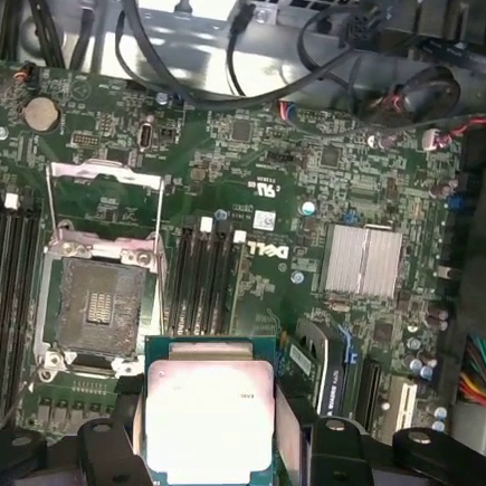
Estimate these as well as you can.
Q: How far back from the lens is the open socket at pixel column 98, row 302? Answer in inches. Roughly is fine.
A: 11in
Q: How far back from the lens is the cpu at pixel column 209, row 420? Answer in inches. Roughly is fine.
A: 6in
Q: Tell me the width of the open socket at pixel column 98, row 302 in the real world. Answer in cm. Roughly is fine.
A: 8cm
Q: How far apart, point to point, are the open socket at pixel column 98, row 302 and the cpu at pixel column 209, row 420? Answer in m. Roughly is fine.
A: 0.15m
